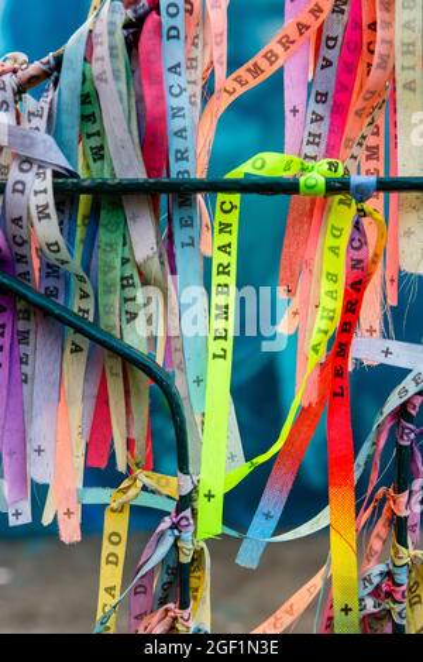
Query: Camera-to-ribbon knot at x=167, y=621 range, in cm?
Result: 66.1cm or so.
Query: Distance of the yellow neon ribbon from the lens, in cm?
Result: Depth: 65.2cm.
